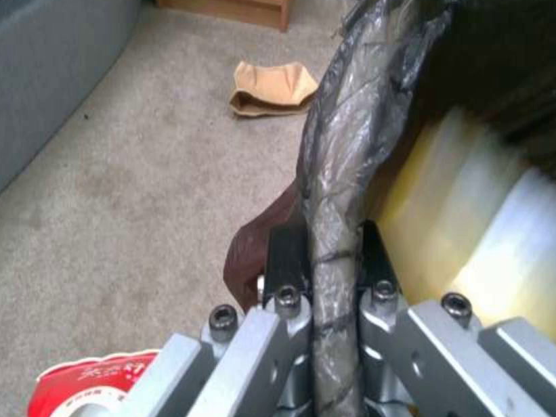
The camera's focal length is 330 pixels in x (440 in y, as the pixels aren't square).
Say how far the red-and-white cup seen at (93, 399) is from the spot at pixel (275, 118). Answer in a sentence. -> They're about 0.536 m apart.
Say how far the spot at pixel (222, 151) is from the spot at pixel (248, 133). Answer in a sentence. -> They're about 0.071 m apart.
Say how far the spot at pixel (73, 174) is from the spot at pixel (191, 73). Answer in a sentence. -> They're about 0.337 m apart.
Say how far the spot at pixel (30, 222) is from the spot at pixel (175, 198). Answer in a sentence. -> They're about 0.213 m apart.
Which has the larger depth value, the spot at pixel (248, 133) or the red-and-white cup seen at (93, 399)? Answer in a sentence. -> The spot at pixel (248, 133) is farther.
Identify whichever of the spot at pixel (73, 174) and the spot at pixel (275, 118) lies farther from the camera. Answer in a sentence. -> The spot at pixel (275, 118) is further.
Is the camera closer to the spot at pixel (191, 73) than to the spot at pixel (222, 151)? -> no
